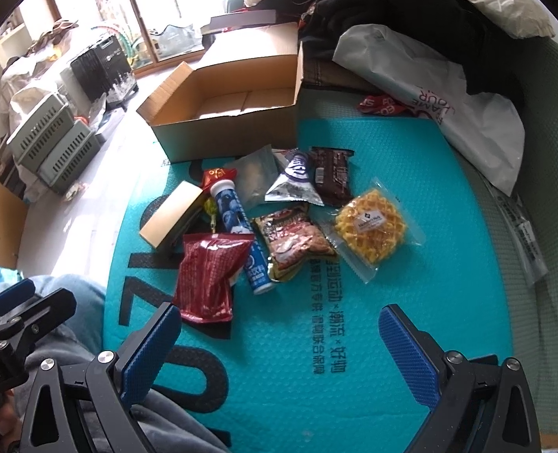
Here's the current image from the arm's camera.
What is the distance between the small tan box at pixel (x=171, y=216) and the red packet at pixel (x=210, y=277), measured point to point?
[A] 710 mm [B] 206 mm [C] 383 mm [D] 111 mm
D
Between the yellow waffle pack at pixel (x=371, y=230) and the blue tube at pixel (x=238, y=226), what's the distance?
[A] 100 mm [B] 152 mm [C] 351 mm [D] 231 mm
B
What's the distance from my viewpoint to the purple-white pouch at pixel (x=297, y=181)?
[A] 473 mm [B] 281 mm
B
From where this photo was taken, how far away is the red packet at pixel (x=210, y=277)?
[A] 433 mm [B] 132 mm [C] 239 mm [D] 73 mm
C
